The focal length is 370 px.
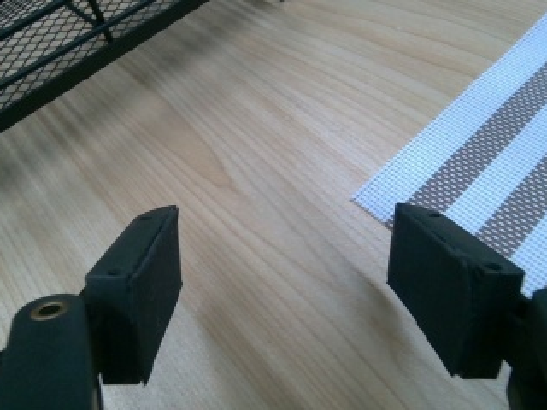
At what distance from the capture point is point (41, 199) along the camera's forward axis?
0.138m

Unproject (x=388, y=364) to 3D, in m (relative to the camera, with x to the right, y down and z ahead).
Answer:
(0.032, 0.044, 0.103)

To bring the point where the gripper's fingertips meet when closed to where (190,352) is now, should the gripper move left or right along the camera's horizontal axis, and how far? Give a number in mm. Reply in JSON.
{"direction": "left", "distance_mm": 28}

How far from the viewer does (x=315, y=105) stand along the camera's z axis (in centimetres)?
15.4

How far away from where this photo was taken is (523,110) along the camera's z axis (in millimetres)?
145

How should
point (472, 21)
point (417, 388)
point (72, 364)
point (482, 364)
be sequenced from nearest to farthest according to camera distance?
point (72, 364) < point (482, 364) < point (417, 388) < point (472, 21)

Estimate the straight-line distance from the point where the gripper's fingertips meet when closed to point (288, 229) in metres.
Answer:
0.013

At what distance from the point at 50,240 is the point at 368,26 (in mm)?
165

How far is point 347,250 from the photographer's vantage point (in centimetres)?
12.1

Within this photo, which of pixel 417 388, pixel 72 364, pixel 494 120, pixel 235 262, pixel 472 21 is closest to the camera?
pixel 72 364

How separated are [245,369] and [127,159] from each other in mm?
92

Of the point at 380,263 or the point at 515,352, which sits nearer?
the point at 515,352

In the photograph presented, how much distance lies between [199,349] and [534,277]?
101 millimetres

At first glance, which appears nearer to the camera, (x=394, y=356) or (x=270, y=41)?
(x=394, y=356)

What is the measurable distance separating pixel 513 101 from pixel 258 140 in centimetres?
10.0

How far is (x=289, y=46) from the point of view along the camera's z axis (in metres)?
0.174

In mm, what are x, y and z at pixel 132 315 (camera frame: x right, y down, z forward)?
(-25, 19, 64)

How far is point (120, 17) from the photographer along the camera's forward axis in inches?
4.99

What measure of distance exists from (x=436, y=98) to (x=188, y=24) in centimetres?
12.5

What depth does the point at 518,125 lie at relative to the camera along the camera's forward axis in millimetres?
142

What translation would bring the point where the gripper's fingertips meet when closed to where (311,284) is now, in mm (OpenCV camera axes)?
(8, 18, 3)

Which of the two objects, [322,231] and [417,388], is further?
[322,231]

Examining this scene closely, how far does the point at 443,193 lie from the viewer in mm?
129

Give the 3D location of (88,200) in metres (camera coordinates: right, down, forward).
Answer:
(-0.070, -0.002, 0.137)

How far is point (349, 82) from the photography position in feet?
0.521

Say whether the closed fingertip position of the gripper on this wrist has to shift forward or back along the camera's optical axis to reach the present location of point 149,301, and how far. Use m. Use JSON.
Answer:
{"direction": "back", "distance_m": 0.041}

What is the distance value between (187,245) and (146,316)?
0.185 feet
